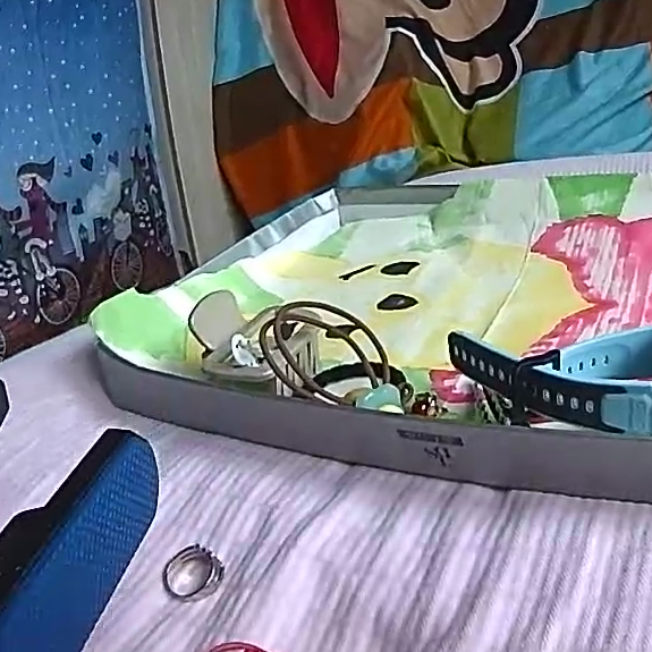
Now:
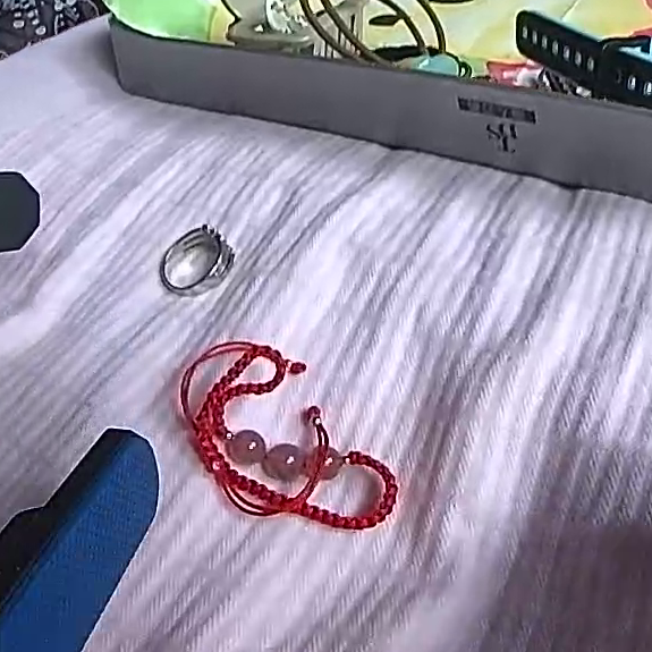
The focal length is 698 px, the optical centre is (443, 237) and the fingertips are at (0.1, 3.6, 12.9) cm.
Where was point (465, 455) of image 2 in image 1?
out of view
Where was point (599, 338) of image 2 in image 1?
[523, 623]
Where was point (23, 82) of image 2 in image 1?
[22, 396]
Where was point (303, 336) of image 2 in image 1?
[285, 637]
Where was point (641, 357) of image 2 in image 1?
[557, 635]
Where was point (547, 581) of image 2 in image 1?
out of view
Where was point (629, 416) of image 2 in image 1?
out of view
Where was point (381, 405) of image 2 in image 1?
out of view
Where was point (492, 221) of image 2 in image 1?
[435, 531]
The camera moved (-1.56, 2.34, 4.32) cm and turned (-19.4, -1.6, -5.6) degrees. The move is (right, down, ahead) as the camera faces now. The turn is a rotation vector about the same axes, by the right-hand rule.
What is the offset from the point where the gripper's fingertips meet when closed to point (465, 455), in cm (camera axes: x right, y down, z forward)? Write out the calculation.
Same point in image 1: out of view, so can't triangulate
Depth by eye ≈ 14.0 cm
Right of the camera = (x − centre x) × depth / focal length = (465 − 443) × 14.0 / 698 = 0.4 cm
Down from the camera = (y − centre y) × depth / focal length = (455 − 237) × 14.0 / 698 = 4.4 cm
Offset = (right, down, depth) − fingertips = (0.4, 4.4, 14.0) − (0.1, 3.6, 12.9) = (0.3, 0.8, 1.1) cm
Between the fingers? maybe
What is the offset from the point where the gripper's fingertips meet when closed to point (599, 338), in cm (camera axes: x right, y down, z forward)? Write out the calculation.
Same point in image 1: (523, 623)
Lens distortion: significant, but it mostly cancels in the depth
Corrected for the turn = (523, 623) rotated by (19.4, 1.6, 5.6) degrees = (510, 361)
Disparity in x = 510 − 599 = -89 px
Pixels from centre = 510 − 443 = 67 px
Depth = (focal length × move right − pixels from centre × move ahead) / disparity = (698 × (-1.56) − 67 × 4.32) / (-89) = (-1088.88 − 289.44) / (-89) = -1378.32 / (-89) = 15.5 cm
Right of the camera = (x − centre x) × depth / focal length = (599 − 443) × 15.5 / 698 = 3.5 cm
Down from the camera = (y − centre y) × depth / focal length = (338 − 237) × 15.5 / 698 = 2.2 cm
Offset = (right, down, depth) − fingertips = (3.5, 2.2, 15.5) − (0.1, 3.6, 12.9) = (3.4, -1.4, 2.6) cm
Between the fingers? no
